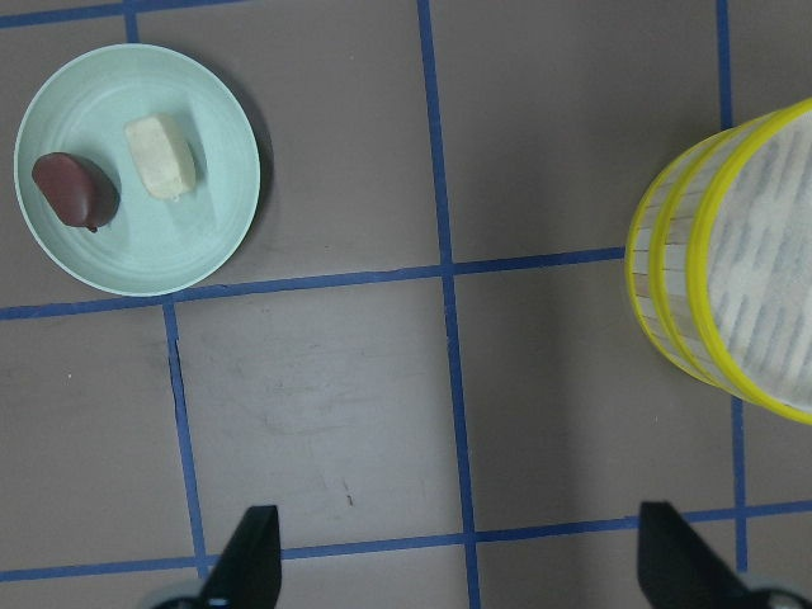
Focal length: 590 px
The gripper's maximum opening is 10 cm. Is the cream-white bun at (x=163, y=155) narrow enough to go between the fingers? (Y/N)

Y

To place the cream-white bun at (x=163, y=155) at the horizontal centre of the image, should we move it left or right?

Right

Looking through the camera, how would the reddish-brown bun at (x=72, y=190) have to move, left/right, up/down and forward/back, to end up at the cream-white bun at (x=163, y=155)?

Right by 7.4 cm, then up by 2.6 cm, then back by 0.8 cm

